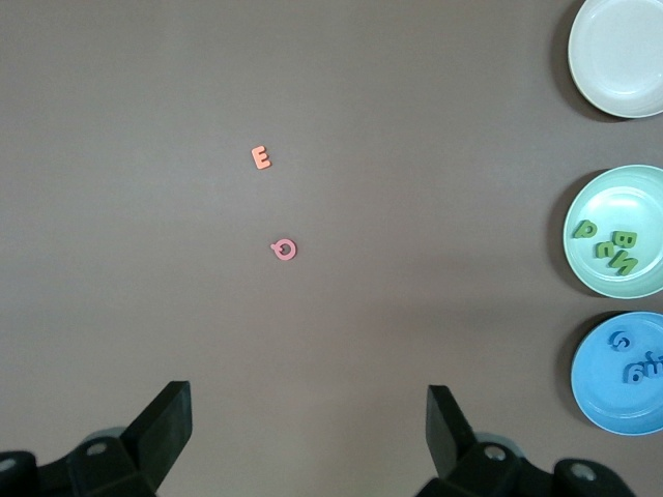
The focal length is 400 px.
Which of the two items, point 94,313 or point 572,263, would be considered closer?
point 572,263

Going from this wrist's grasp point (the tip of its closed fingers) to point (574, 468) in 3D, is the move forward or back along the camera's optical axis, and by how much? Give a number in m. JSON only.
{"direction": "back", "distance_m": 0.067}

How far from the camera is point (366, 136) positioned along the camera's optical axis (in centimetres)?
60.5

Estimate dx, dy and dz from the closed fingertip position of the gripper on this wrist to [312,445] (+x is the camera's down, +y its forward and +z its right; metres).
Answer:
(0.256, 0.496, -0.027)

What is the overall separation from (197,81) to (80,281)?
0.37 metres

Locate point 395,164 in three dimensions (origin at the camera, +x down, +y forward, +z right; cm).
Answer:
(-13.5, 60.8, 9.1)

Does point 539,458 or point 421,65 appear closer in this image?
point 421,65

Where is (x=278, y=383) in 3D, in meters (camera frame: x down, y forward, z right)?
(0.212, 0.650, -0.092)

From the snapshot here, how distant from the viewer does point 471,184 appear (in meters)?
0.61

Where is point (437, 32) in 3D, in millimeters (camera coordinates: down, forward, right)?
(-324, 586, 151)

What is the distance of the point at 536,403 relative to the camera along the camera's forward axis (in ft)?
2.11

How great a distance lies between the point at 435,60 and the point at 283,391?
0.56 metres

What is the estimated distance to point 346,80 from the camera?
0.60 m

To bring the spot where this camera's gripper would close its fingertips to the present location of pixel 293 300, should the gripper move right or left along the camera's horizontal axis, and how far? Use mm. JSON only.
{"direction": "left", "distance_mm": 54}

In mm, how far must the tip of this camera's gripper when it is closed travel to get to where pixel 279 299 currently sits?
477

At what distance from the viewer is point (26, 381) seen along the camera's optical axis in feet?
2.17

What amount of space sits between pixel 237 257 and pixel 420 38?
16.84 inches

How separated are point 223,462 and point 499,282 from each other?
21.28 inches

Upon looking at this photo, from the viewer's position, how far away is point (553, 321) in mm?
628

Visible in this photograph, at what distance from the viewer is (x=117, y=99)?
608mm

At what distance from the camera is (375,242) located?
62.2 centimetres

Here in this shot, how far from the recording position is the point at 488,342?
634mm

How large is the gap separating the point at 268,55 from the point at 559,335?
623 mm

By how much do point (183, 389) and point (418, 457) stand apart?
2.029 feet
